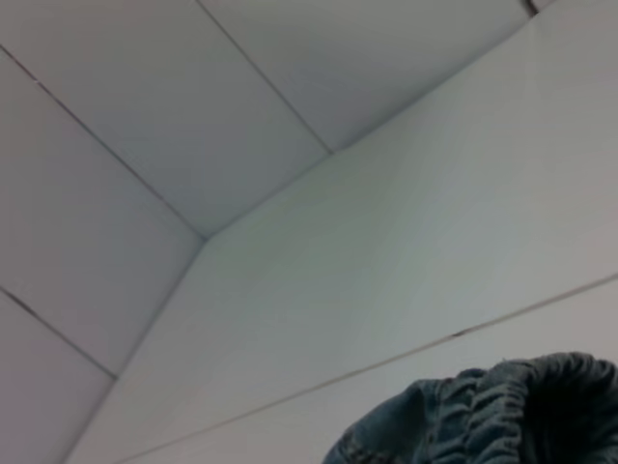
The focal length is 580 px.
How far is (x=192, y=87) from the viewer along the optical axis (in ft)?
3.359

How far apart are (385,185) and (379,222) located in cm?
9.2

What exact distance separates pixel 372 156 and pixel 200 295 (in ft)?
1.257

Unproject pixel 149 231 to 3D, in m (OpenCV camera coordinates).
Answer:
(-0.325, -0.005, 1.156)

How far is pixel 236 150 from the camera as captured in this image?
1.085 meters

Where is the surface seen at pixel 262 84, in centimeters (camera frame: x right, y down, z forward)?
(-8.7, -25.0, 98.4)

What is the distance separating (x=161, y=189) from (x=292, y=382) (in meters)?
0.723

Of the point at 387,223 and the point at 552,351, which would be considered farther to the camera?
the point at 387,223

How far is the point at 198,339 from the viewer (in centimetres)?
85.2

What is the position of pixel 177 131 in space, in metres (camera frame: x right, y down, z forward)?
(-0.254, -0.189, 1.089)

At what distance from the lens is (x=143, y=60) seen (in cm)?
101.5

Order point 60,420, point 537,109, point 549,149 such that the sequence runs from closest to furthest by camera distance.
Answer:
point 549,149 < point 537,109 < point 60,420

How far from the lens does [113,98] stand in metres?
1.073

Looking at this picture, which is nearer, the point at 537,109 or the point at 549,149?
the point at 549,149

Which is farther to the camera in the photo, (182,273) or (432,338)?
(182,273)

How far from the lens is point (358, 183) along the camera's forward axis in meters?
0.851

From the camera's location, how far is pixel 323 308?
63.3 cm

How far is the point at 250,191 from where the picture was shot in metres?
1.139

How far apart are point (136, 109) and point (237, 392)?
0.644 m

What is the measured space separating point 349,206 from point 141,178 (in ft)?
1.799

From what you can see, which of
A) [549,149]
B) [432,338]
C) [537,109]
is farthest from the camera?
[537,109]

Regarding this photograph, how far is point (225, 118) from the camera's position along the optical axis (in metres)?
1.046

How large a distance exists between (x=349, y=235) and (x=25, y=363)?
550mm
